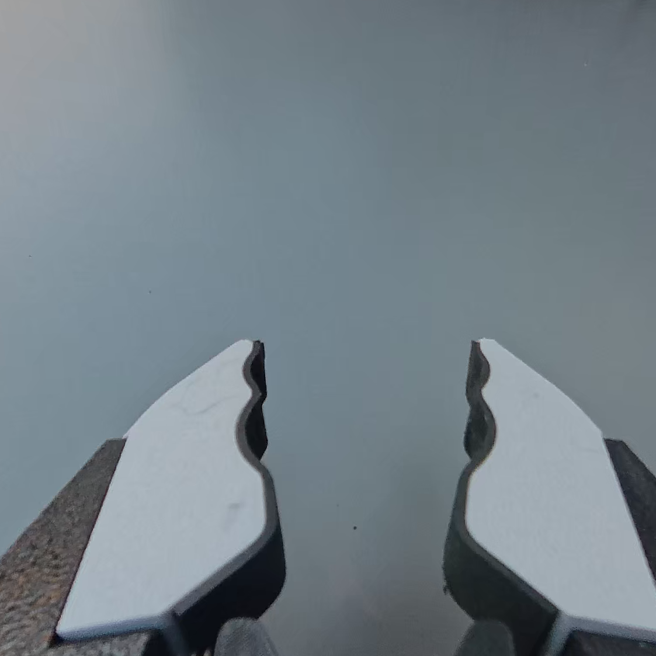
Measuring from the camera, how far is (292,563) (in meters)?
0.146

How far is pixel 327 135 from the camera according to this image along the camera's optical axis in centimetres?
27.0

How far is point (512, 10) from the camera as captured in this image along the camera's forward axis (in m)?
0.361

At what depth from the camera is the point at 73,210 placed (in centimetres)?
23.1

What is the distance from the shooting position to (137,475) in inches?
3.23

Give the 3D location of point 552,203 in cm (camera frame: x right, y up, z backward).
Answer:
(12.0, 6.4, -24.8)

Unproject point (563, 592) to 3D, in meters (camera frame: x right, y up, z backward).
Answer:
(0.032, -0.036, -0.057)

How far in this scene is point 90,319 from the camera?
198 millimetres

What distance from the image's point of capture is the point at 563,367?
19.1 cm

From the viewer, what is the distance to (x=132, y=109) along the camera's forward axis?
27.4 cm

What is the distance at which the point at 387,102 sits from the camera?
0.950 feet
